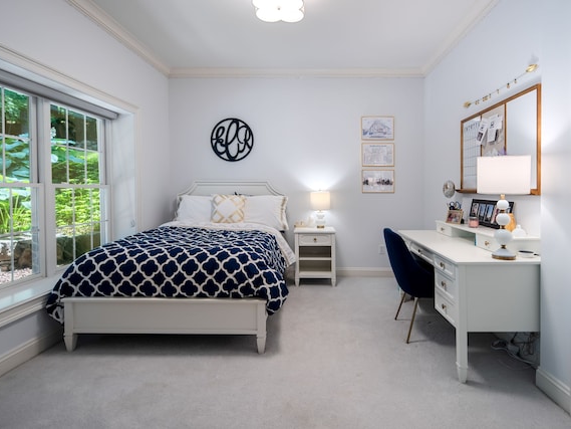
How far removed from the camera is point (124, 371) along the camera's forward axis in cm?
222

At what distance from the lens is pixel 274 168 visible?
446 centimetres

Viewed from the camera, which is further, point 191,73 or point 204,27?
point 191,73

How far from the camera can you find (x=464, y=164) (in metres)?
3.16

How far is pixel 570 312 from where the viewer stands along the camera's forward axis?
5.58 feet

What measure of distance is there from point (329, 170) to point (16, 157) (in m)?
3.07

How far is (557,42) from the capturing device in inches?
69.2

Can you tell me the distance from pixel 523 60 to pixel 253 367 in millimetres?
2669

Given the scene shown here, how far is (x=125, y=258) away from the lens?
2.45 metres

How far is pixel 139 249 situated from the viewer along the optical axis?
8.34 ft

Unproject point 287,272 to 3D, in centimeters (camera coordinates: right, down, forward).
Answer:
(3, 72, 442)

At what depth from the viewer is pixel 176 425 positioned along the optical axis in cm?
170

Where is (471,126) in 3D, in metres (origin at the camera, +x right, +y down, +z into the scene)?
(1.61, -0.76, 3.02)

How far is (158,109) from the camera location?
422 cm

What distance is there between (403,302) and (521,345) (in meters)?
1.21

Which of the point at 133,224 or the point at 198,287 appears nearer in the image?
the point at 198,287

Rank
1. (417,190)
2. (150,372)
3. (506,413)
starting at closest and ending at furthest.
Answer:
(506,413) < (150,372) < (417,190)

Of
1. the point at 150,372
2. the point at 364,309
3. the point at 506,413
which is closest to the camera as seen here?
the point at 506,413

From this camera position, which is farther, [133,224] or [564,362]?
[133,224]

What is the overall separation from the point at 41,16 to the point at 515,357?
12.7ft

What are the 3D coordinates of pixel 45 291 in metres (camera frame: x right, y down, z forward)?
(-1.67, 0.54, 2.55)

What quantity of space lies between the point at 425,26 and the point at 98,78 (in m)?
2.93

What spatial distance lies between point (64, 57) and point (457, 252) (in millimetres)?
3077
